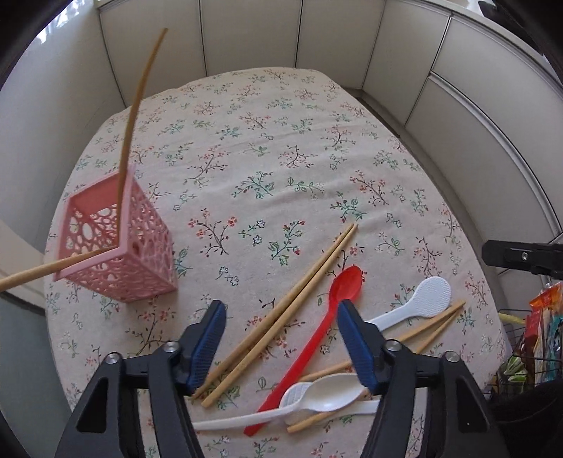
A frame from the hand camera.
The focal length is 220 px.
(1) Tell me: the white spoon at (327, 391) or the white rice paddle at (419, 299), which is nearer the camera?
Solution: The white spoon
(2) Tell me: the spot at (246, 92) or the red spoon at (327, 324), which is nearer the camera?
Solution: The red spoon at (327, 324)
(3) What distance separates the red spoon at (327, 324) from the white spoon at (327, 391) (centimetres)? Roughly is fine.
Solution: 6 centimetres
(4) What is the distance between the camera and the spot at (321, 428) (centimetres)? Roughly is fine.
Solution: 14 centimetres
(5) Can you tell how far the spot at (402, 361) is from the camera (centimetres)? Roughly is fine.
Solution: 6 centimetres
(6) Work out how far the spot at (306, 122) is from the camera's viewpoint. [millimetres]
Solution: 319 millimetres
